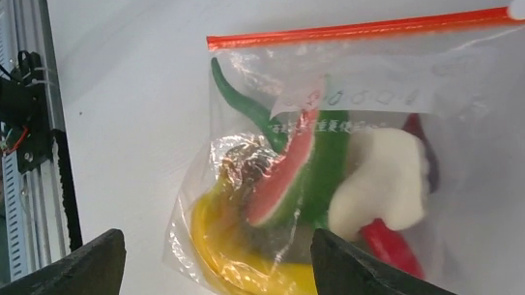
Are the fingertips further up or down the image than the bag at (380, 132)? down
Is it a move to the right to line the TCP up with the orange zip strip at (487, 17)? yep
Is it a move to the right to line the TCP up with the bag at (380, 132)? yep
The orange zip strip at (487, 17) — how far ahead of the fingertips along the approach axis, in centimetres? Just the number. 16.3
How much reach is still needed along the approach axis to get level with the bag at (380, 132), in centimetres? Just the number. 11.3
